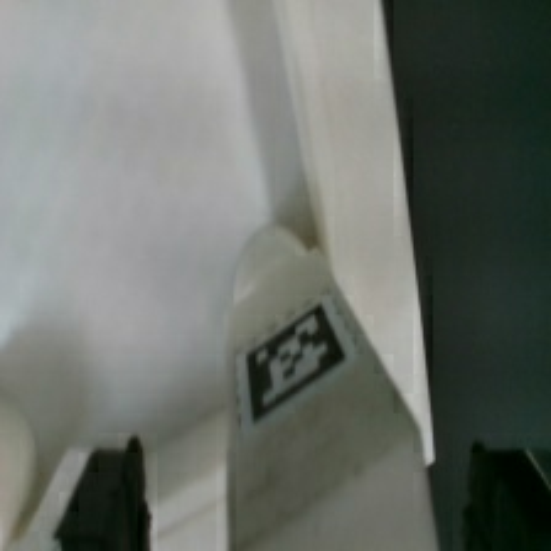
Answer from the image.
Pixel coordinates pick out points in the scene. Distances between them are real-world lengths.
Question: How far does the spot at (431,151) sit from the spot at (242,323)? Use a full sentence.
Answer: The actual distance between the spot at (242,323) and the spot at (431,151) is close to 0.089 metres.

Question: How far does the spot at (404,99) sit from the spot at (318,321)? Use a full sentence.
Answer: The actual distance between the spot at (318,321) and the spot at (404,99) is close to 0.081 metres.

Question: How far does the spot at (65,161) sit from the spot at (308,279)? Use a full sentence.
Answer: The actual distance between the spot at (308,279) and the spot at (65,161) is close to 0.089 metres.

